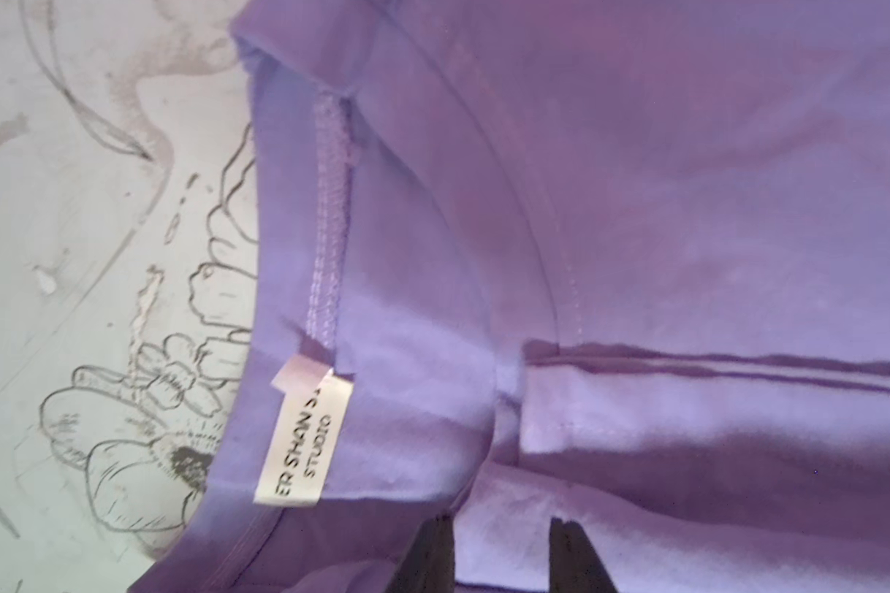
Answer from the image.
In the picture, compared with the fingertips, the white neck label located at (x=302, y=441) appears higher.
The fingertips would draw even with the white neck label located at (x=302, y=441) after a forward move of 4 centimetres.
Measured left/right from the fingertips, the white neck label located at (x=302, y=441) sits 6 centimetres left.
